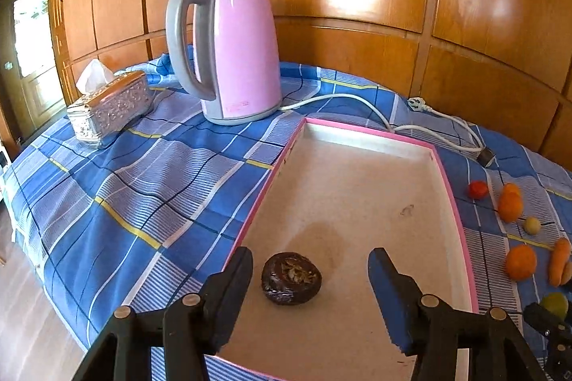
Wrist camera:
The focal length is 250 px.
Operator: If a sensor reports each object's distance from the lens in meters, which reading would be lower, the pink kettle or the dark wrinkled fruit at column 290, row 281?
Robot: the dark wrinkled fruit
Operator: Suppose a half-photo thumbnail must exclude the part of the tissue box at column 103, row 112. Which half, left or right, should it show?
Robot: right
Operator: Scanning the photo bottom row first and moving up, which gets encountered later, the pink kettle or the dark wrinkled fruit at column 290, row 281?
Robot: the pink kettle
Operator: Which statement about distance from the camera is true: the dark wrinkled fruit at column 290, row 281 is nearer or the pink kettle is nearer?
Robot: the dark wrinkled fruit is nearer
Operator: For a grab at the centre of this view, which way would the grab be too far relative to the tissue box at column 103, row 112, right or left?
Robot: right
